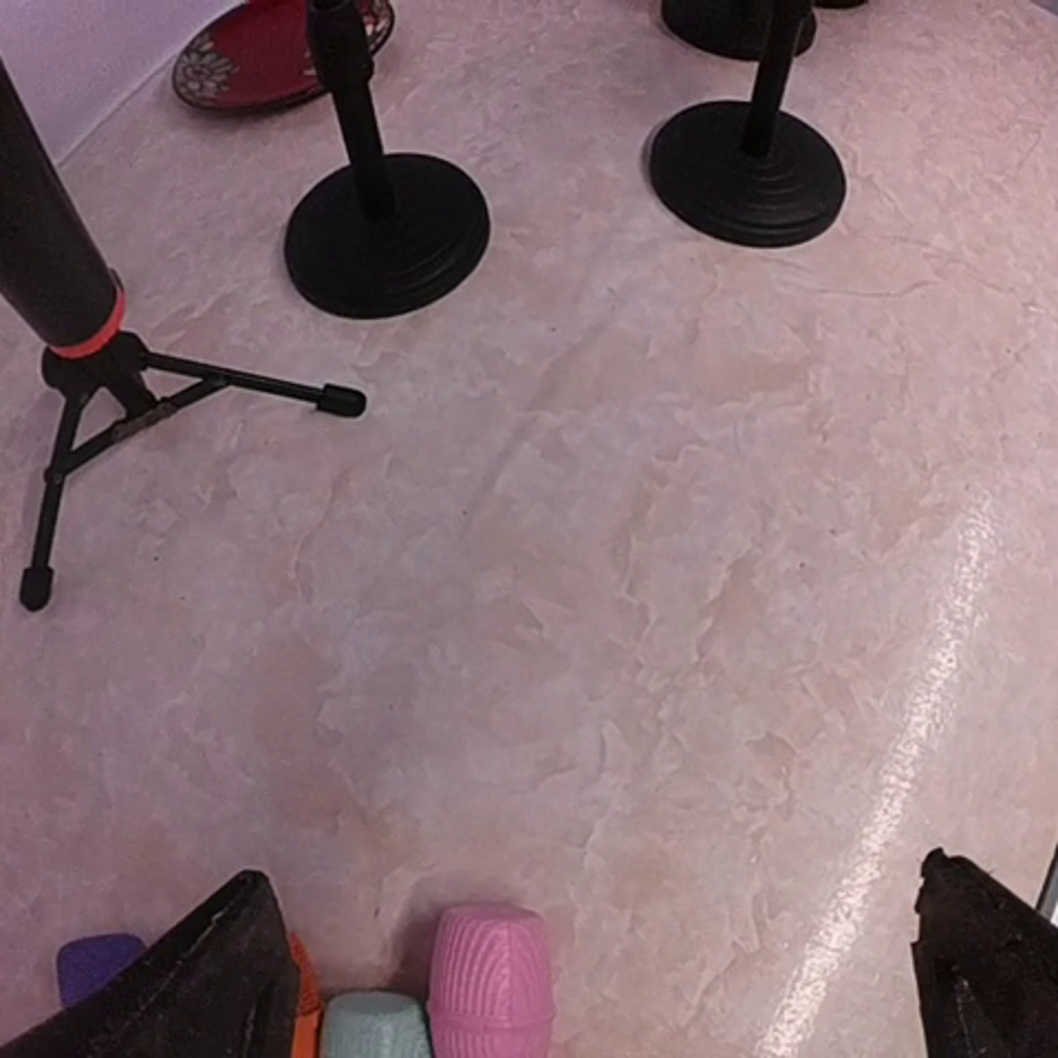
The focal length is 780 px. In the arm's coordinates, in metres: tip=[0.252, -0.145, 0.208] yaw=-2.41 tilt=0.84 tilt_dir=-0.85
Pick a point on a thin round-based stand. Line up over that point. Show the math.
Thin round-based stand: at (393, 230)
Spot straight below the gripper: (594, 858)
Offset right in the image ~ -0.096 m
Offset up in the image ~ 0.289 m
Image right, in the arm's axes = (cos(yaw), sin(yaw)) = (cos(-2.41), sin(-2.41)) = (-0.744, -0.668)
Image up, in the arm's axes = (-sin(yaw), cos(yaw)) = (0.668, -0.744)
Move = offset right * image right + offset up * image up = -0.096 * (-0.744, -0.668) + 0.289 * (0.668, -0.744) = (0.264, -0.151) m
Target = tip + move = (0.252, -0.145) + (0.264, -0.151) = (0.516, -0.296) m
Distance to move = sqrt(0.264**2 + (-0.151)**2) = 0.304 m
Lined up already (within 0.02 m)? 0.304 >= 0.02, so no
